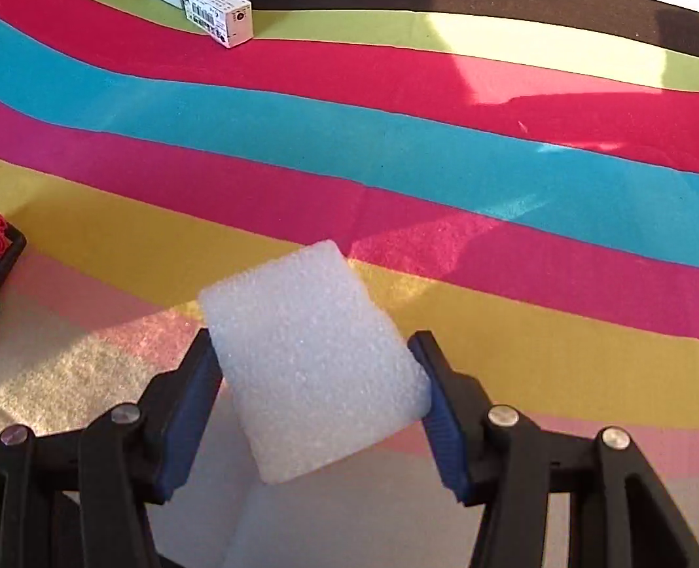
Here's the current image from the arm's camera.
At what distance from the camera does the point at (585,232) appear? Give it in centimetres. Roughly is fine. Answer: roughly 17 cm
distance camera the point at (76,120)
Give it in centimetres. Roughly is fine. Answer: roughly 20 cm
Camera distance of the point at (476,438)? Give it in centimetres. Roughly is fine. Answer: roughly 8 cm
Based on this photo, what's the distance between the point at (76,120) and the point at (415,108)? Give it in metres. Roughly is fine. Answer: roughly 0.22 m
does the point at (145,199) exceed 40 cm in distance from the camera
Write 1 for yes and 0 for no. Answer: 0
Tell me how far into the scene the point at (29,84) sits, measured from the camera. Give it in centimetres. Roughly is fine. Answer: roughly 21 cm
